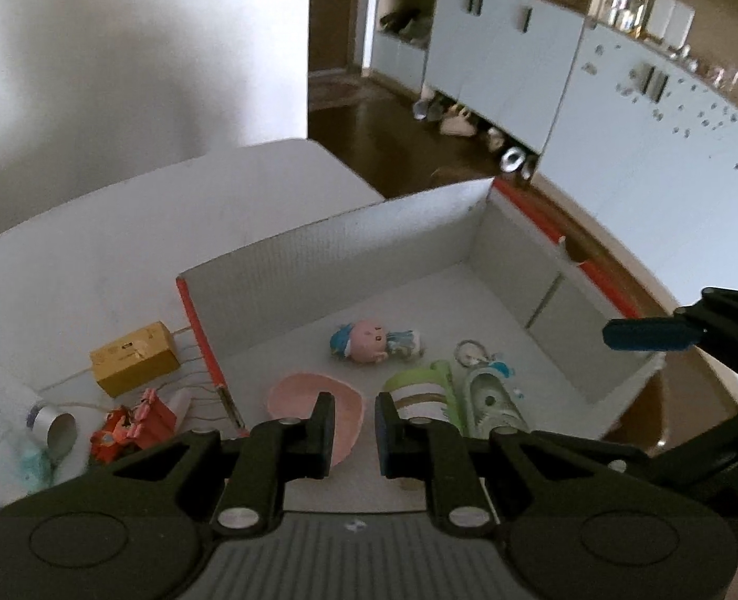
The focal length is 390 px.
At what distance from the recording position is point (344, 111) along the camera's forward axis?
208.4cm

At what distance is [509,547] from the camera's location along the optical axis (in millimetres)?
50

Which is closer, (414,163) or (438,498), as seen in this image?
(438,498)

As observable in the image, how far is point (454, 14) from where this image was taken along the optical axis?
1.635 metres

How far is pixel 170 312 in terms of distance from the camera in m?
0.315

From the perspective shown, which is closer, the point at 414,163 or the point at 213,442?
the point at 213,442

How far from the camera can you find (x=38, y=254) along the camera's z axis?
0.332 metres

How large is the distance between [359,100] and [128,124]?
5.501 ft

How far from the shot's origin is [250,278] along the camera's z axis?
0.829 ft

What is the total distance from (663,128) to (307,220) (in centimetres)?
147.2

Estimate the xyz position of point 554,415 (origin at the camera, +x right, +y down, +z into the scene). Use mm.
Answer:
(155, 95, 288)

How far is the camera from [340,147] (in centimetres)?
181.9

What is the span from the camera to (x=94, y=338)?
286 mm

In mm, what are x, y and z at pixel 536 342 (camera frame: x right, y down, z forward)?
(153, 38, 333)

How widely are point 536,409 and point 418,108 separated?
2187 millimetres

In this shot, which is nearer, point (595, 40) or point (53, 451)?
point (53, 451)

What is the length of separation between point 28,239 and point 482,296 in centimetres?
53.7
